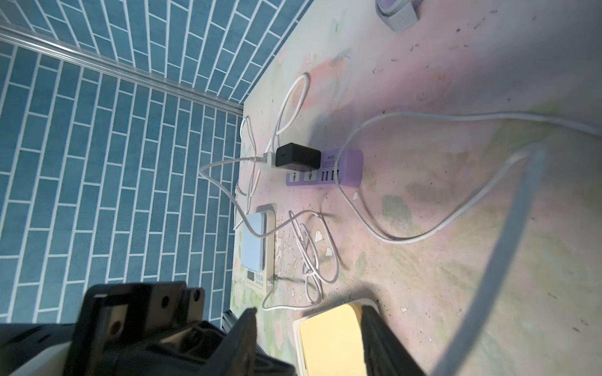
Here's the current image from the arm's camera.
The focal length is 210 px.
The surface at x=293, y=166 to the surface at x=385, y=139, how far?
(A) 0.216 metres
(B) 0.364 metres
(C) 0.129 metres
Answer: C
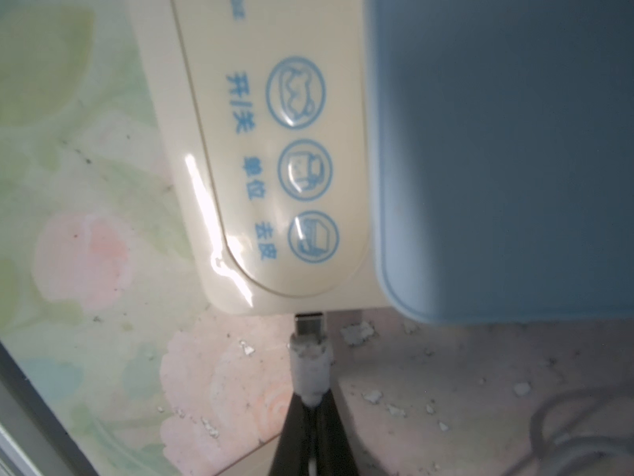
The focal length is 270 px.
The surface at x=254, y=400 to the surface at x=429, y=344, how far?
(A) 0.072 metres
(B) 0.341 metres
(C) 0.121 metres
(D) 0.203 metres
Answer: A
